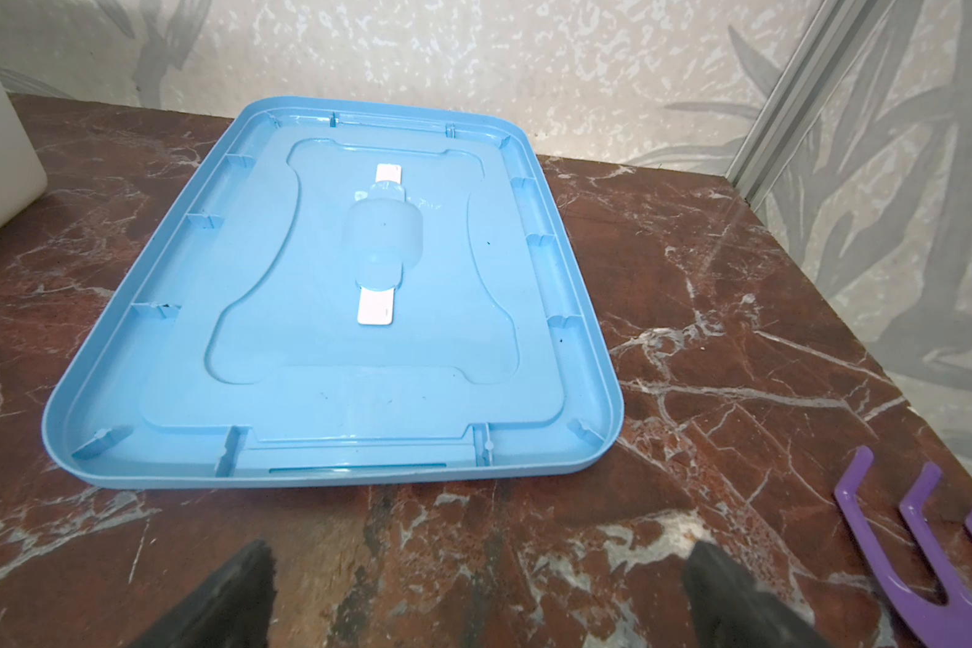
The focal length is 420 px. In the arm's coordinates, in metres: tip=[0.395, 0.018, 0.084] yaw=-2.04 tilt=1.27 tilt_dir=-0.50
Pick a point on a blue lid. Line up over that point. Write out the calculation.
Blue lid: at (348, 321)
Where the gripper would land: (447, 639)
Offset right in the image ~ -0.060 m
Offset up in the image ~ 0.132 m
Image right, in the arm's axes = (cos(yaw), sin(yaw)) = (cos(-2.04), sin(-2.04)) = (-0.452, -0.892)
Image up, in the arm's axes = (-sin(yaw), cos(yaw)) = (0.892, -0.452)
Move = offset right * image right + offset up * image up = -0.060 * (-0.452, -0.892) + 0.132 * (0.892, -0.452) = (0.145, -0.006) m
New position = tip + move = (0.395, 0.018) + (0.145, -0.006) = (0.540, 0.012) m
Distance to move = sqrt(0.145**2 + (-0.006)**2) = 0.145 m
Lined up already (within 0.02 m)? 0.145 >= 0.02, so no
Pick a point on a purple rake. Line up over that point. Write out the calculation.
Purple rake: at (968, 641)
Where the gripper would land: (447, 639)
Offset right in the image ~ 0.201 m
Offset up in the image ~ 0.001 m
Image right, in the arm's axes = (cos(yaw), sin(yaw)) = (cos(-2.04), sin(-2.04)) = (-0.452, -0.892)
Image up, in the arm's axes = (-sin(yaw), cos(yaw)) = (0.892, -0.452)
Move = offset right * image right + offset up * image up = 0.201 * (-0.452, -0.892) + 0.001 * (0.892, -0.452) = (-0.090, -0.180) m
New position = tip + move = (0.395, 0.018) + (-0.090, -0.180) = (0.305, -0.162) m
Distance to move = sqrt((-0.090)**2 + (-0.180)**2) = 0.201 m
Lined up already (within 0.02 m)? 0.201 >= 0.02, so no
